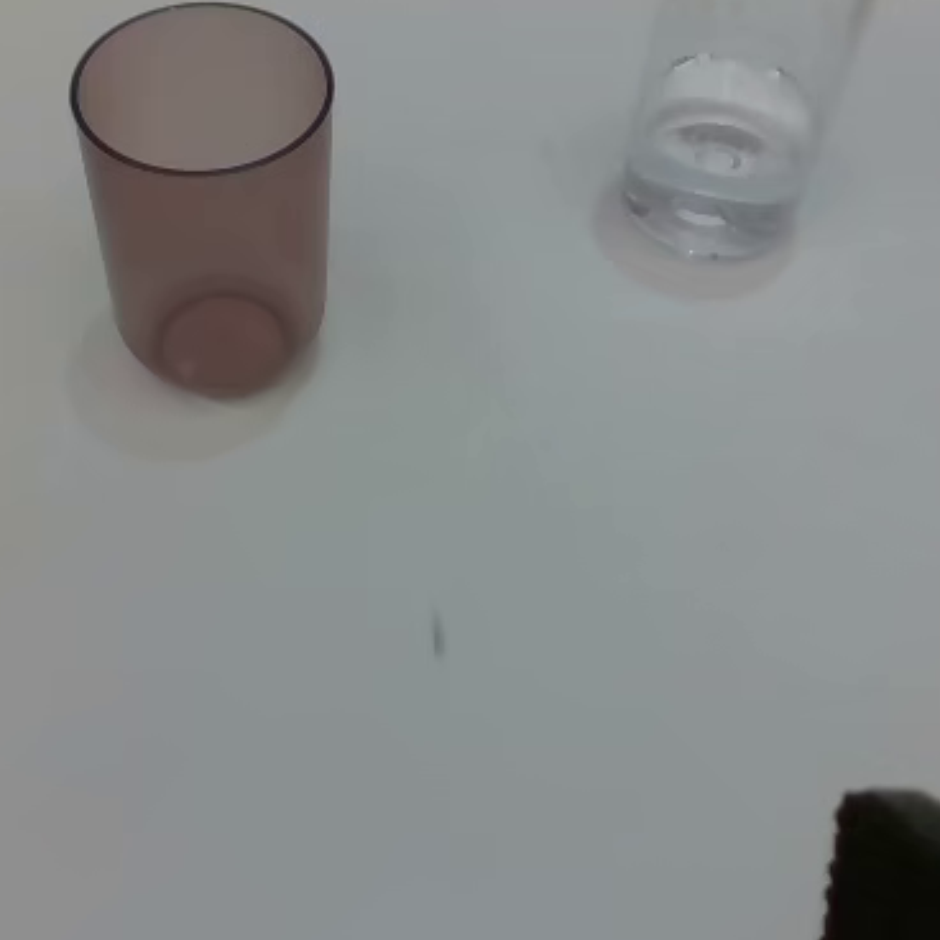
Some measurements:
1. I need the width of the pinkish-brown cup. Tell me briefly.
About 6.6 cm, judging by the image.
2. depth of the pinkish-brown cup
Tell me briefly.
The pinkish-brown cup sits about 40.6 cm away.
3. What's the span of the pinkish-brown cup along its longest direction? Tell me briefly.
It measures roughly 11.3 cm.
